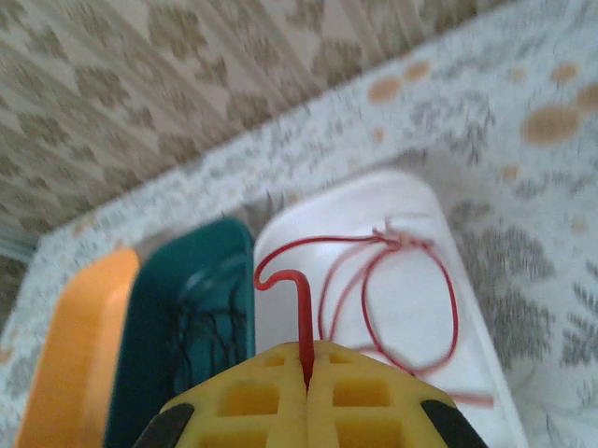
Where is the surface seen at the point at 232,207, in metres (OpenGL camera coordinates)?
(-0.090, 0.021, -0.473)

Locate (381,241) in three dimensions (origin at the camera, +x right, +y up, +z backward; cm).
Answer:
(7.2, -1.6, -33.0)

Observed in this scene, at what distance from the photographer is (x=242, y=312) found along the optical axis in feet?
1.232

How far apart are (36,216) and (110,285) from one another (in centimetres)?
37.5

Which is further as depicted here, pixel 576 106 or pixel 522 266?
pixel 576 106

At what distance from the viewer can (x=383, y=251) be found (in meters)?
0.325

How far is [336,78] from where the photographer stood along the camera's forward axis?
0.477m

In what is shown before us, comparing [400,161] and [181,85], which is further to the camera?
[181,85]

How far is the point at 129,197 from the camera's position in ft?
2.090

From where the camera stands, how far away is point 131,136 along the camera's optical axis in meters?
0.556

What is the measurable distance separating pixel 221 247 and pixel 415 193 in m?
0.217

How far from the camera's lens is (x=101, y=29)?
41.5cm

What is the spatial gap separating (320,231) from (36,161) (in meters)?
0.535

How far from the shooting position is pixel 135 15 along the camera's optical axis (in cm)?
40.3

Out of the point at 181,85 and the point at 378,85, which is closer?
the point at 378,85

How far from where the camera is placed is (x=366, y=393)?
72 mm

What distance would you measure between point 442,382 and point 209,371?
8.81 inches

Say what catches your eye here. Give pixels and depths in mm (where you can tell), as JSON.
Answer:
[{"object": "rounded white tray", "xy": [428, 313], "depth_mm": 283}, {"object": "orange tray", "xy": [75, 344], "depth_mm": 466}, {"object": "red cable", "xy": [305, 317]}]
